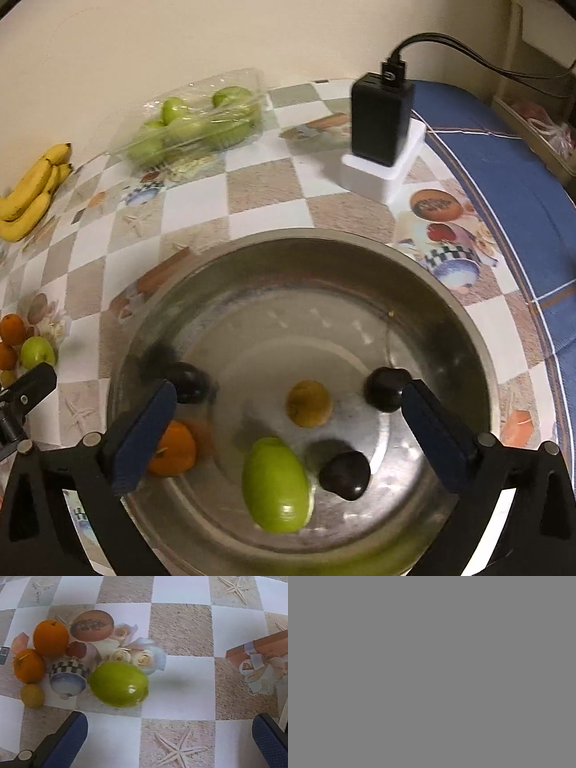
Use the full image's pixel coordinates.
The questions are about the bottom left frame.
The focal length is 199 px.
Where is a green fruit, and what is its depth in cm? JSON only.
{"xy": [119, 684], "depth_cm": 15.1}
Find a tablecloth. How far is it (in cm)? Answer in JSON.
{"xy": [181, 628], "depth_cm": 20.6}
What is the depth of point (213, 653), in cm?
19.5
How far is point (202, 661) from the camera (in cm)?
19.2
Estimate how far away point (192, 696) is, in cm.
17.8
